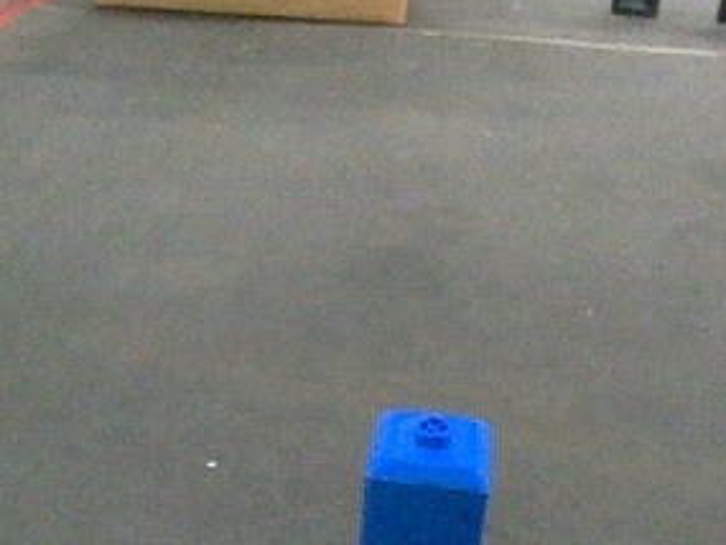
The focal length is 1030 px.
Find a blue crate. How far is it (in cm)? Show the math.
Pixel: (431, 457)
Endpoints: (361, 509), (483, 526)
Size in the image = √((483 - 361)² + (526 - 509)²) = 123 px
Actual size ≈ 4.4 cm
Distance from the camera = focal length × actual size / size in the image = 1030 × 4.4 / 123 = 36.8 cm
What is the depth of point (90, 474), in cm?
47.6
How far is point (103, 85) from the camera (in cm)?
110.7
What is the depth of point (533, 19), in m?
1.58
